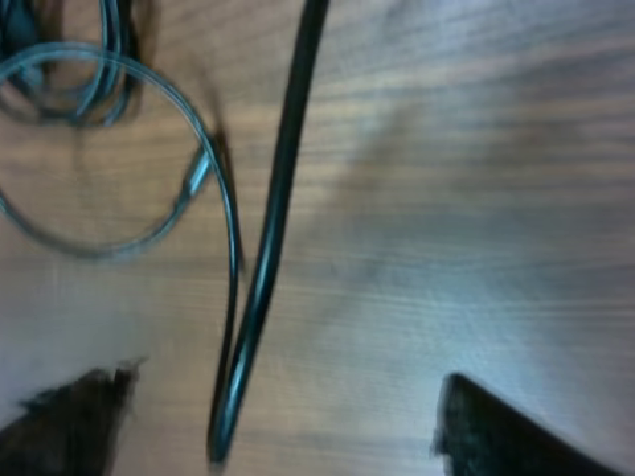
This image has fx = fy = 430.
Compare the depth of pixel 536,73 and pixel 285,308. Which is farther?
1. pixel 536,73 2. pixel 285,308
2. pixel 285,308
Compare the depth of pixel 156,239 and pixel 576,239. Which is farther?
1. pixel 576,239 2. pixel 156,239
2. pixel 156,239
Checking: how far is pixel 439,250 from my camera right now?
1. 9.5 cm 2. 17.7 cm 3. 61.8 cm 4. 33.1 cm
2. 17.7 cm
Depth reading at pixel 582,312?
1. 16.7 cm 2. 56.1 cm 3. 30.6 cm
1. 16.7 cm
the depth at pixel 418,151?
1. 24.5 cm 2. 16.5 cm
2. 16.5 cm
